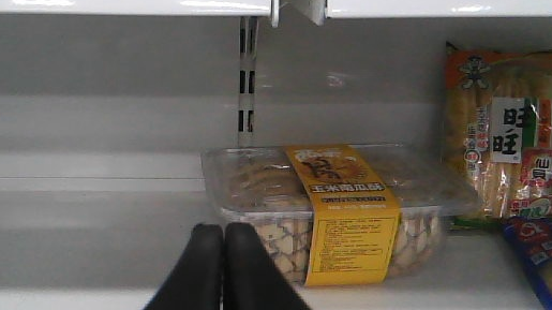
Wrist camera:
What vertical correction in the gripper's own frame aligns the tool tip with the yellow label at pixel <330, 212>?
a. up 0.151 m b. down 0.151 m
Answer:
b
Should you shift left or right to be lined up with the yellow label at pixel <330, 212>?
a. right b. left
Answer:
a
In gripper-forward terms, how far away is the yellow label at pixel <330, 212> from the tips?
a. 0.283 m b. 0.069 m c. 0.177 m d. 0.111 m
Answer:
a
